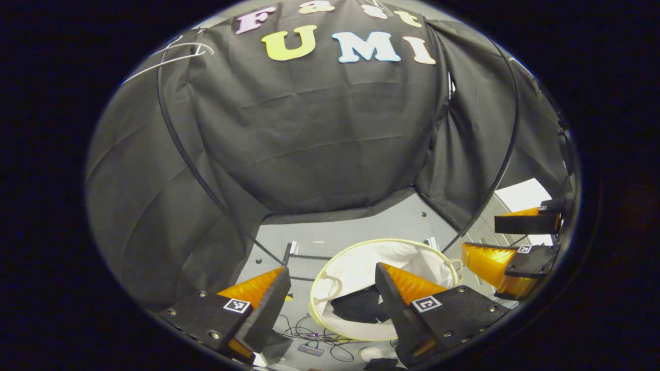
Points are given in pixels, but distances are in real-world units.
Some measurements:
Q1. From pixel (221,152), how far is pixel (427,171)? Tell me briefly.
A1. Looks like 58.9in.

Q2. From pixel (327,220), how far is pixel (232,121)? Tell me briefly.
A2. Looks like 39.8in.

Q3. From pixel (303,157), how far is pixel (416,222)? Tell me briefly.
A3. Looks like 37.0in.

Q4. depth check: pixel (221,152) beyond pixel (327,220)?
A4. No

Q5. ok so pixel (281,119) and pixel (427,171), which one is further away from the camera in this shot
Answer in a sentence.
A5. That's pixel (427,171).

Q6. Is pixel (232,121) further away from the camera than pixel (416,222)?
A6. No

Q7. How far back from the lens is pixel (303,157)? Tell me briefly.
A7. Close to 38.6in.

